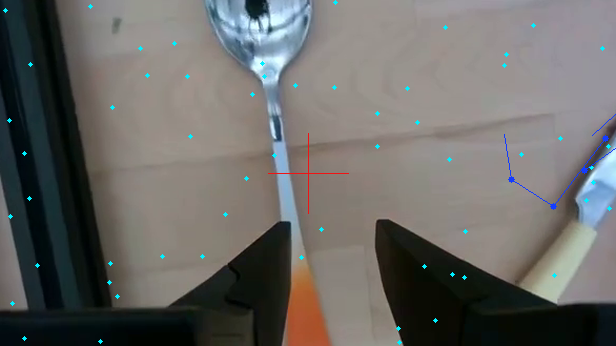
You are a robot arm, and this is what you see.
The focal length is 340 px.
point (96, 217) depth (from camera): 6 in
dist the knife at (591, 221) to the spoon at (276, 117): 6 in
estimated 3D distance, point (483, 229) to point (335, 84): 4 in
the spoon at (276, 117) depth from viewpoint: 6 in
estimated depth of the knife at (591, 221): 6 in
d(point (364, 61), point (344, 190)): 2 in
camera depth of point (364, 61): 6 in
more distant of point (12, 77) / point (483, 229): point (483, 229)
